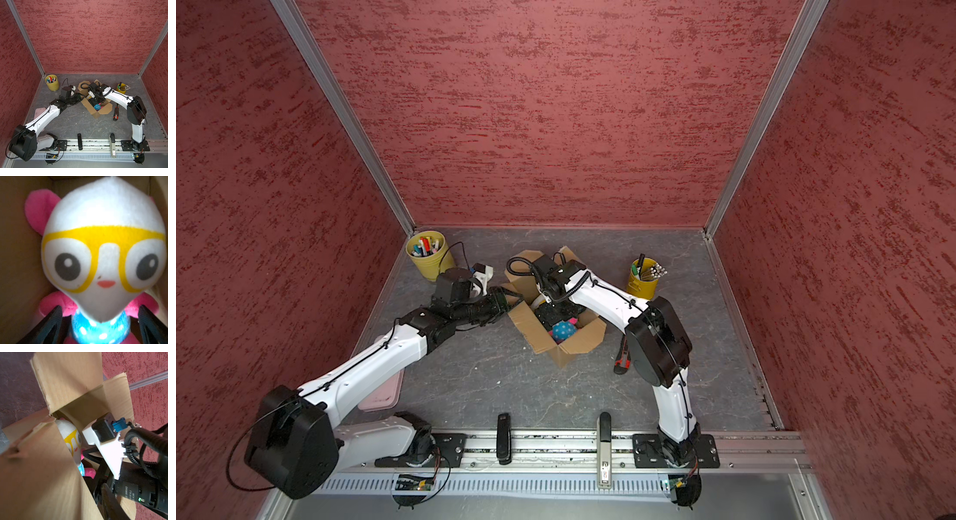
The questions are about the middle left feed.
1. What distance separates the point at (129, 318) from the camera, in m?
0.100 meters
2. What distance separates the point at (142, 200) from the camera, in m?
0.062 meters
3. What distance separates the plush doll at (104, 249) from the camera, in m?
0.063 meters
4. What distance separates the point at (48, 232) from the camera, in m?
0.078 meters
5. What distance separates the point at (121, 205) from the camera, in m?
0.060 meters
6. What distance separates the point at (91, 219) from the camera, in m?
0.063 meters
